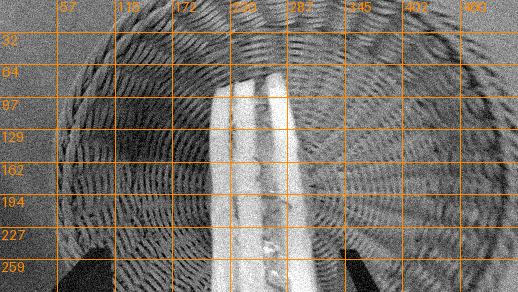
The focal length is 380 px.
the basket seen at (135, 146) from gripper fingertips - 137 millimeters
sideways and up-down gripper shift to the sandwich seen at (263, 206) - right by 16 millimeters / up by 9 millimeters
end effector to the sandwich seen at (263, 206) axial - 33 millimeters
